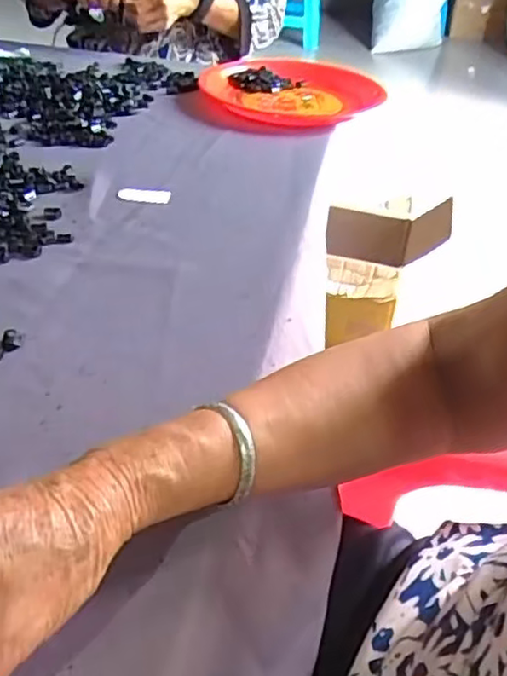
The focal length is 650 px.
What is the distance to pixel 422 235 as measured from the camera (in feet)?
4.072

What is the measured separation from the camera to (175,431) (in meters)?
0.322

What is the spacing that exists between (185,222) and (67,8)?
73.9 centimetres

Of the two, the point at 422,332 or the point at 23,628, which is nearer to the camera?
the point at 23,628

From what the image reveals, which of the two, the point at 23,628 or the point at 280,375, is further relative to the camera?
the point at 280,375

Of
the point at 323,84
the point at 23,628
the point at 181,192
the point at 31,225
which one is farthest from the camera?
the point at 323,84

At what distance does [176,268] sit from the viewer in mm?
553

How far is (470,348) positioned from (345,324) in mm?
773

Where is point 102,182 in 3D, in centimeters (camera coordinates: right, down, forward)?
(-15.4, -15.9, 66.5)

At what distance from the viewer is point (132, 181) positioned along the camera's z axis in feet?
2.208

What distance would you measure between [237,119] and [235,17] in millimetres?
485

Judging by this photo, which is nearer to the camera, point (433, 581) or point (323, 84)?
point (433, 581)

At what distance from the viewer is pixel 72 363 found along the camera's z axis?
0.455 meters

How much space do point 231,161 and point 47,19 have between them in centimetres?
69.9

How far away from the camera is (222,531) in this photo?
360mm

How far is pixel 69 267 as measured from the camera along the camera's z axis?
54.3 cm

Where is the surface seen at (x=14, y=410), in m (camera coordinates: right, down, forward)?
(-0.149, 0.044, 0.417)

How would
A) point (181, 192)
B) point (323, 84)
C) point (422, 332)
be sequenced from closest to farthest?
point (422, 332) → point (181, 192) → point (323, 84)

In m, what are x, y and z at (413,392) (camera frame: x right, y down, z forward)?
(0.088, 0.030, 0.358)

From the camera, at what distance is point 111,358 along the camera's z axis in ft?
1.513

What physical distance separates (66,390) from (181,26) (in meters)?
0.923

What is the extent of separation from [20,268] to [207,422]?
0.930 feet

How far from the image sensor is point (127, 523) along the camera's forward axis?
0.297 metres
